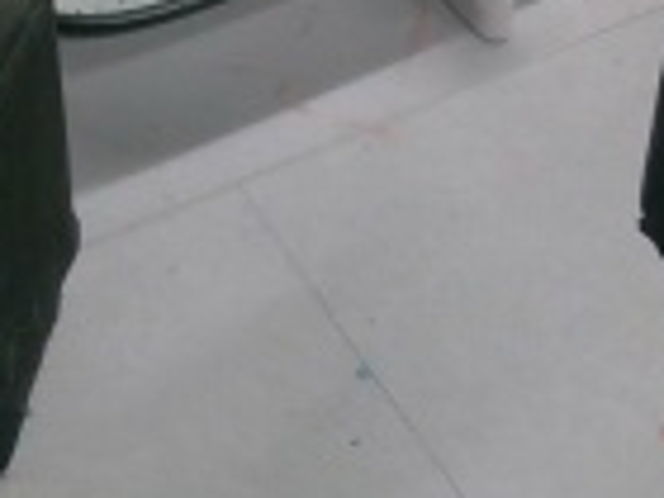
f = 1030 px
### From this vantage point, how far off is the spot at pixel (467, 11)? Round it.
22 centimeters

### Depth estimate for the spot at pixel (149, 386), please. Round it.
16 centimeters

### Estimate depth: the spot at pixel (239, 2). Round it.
21 centimeters

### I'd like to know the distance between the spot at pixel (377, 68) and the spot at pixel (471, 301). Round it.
6 centimeters

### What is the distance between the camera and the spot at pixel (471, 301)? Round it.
18 centimeters

